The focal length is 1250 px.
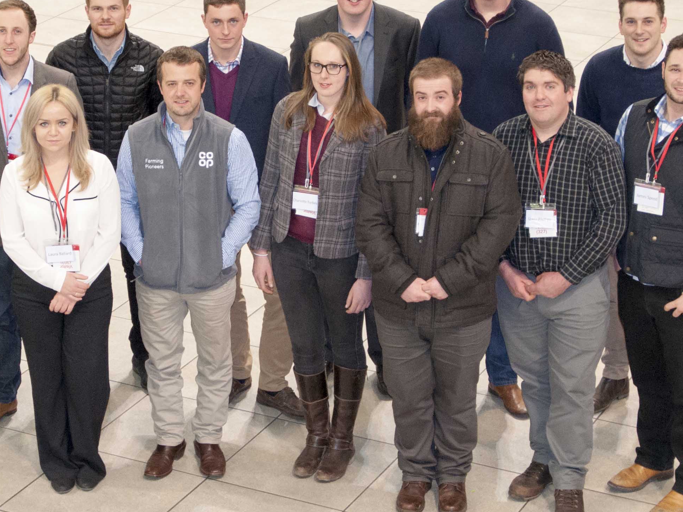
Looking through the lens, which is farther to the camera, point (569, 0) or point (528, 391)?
point (569, 0)

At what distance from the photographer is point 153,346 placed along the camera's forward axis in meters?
4.69

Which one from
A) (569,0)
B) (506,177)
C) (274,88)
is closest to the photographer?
(506,177)

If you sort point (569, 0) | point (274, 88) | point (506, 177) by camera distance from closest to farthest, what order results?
point (506, 177) < point (274, 88) < point (569, 0)

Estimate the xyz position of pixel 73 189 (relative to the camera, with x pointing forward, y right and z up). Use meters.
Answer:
(4.32, -0.93, 0.23)

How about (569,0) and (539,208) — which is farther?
(569,0)

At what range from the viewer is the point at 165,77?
14.3 ft

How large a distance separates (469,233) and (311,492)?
1166 millimetres

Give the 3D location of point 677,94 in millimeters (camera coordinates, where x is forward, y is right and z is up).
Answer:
(4104, 1088, 524)

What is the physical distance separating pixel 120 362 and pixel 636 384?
228 centimetres

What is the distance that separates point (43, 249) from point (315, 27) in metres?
1.54

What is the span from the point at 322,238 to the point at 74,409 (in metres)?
1.12

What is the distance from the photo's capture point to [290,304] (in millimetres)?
4640

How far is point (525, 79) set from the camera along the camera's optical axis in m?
4.18

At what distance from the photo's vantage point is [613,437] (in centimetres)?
501

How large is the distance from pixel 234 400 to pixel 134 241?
3.36 feet

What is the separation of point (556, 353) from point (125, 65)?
6.52 ft

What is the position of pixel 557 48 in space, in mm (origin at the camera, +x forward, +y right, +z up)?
(4996, 854, 821)

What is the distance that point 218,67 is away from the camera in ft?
16.2

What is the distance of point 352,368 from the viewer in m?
4.70

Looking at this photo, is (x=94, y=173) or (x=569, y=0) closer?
(x=94, y=173)

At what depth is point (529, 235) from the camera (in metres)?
4.26

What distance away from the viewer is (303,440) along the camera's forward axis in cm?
497
